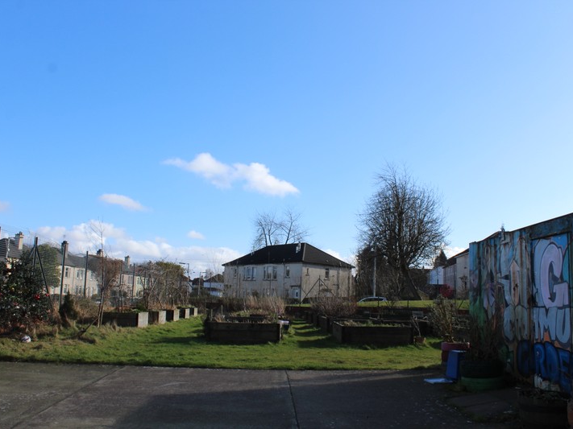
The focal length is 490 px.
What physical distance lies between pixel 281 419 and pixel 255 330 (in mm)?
7898

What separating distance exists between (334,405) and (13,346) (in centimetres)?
804

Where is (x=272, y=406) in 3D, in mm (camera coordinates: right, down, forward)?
(-193, 2718, 6963)

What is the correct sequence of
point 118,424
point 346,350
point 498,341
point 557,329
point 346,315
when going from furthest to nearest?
point 346,315 → point 346,350 → point 498,341 → point 557,329 → point 118,424

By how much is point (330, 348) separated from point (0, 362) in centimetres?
779

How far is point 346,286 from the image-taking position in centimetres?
4033

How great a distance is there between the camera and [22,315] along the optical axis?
12246 millimetres

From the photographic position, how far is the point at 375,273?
40622 mm

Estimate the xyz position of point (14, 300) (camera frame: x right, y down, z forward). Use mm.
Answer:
(-6613, 2097, 11965)

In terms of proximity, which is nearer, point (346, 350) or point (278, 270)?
point (346, 350)

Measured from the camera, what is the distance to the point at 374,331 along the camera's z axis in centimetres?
1416

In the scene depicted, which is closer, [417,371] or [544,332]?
[544,332]

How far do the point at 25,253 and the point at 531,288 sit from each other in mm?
12029

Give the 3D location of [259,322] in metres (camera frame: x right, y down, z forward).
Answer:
(-0.81, 3.20, 14.61)

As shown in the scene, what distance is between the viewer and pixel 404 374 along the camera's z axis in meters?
9.76

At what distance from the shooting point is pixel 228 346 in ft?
44.0

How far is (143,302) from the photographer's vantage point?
67.2 ft

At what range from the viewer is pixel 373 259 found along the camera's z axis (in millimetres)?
42530

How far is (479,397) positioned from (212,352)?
6.69 metres

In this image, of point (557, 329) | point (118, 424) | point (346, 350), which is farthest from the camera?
point (346, 350)

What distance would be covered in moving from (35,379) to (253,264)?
2122 inches

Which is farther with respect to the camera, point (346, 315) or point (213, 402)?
point (346, 315)

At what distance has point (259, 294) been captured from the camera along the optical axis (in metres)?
29.6
